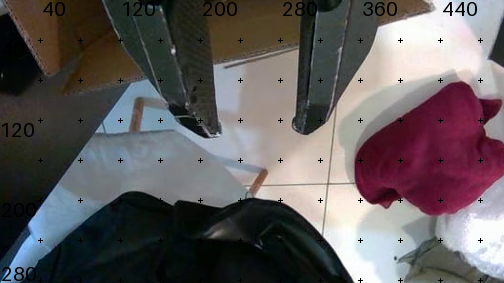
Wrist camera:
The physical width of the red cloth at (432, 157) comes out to 33 cm.
